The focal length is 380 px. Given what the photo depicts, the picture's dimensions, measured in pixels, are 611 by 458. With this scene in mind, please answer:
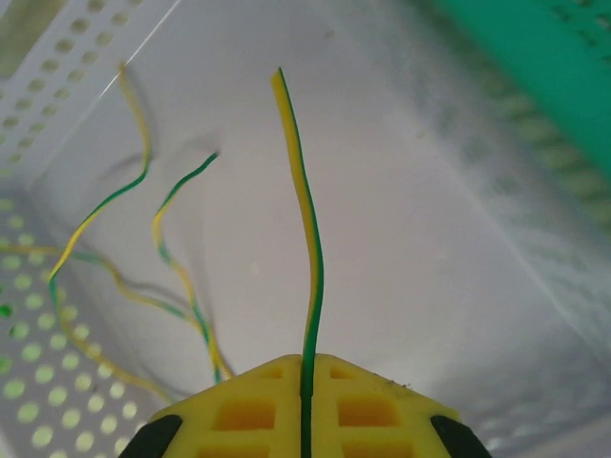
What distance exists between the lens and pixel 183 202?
0.229 meters

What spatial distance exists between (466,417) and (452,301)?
0.196ft

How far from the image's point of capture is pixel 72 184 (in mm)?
256

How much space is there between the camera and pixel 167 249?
23.6cm

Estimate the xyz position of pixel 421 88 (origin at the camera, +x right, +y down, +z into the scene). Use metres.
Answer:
(0.041, -0.052, 0.133)

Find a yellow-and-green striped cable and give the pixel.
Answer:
(305, 211)

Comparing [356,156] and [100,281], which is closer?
[356,156]

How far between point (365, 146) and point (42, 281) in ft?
0.720

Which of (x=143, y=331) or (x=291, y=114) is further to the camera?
(x=143, y=331)

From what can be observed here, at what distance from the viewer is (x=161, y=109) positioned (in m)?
0.228

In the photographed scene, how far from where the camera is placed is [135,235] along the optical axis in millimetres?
243

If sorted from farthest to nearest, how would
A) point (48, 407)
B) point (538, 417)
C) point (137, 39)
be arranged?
point (137, 39)
point (48, 407)
point (538, 417)

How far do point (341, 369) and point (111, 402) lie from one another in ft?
0.674

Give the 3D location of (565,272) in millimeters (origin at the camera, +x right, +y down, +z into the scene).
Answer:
(91, 14, 130)

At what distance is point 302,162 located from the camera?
0.660 feet

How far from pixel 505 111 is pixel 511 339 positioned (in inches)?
4.86

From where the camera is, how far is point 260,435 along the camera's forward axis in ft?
0.193

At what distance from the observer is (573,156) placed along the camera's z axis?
8.3 cm
